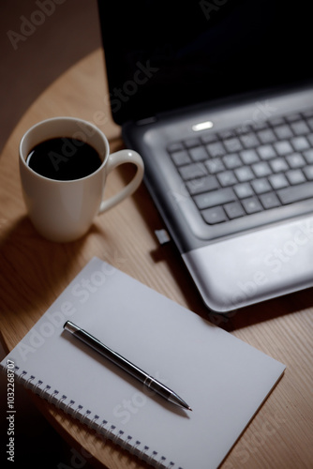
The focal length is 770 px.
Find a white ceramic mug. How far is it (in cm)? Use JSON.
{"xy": [74, 194], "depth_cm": 67.8}
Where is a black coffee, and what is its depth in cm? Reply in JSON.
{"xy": [64, 158], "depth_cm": 70.4}
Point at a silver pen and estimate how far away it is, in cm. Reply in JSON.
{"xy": [126, 365], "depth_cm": 65.6}
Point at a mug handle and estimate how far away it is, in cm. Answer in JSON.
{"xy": [131, 185], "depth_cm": 72.7}
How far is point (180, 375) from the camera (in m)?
0.66
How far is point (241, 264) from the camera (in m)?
0.71
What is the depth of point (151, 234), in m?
0.75
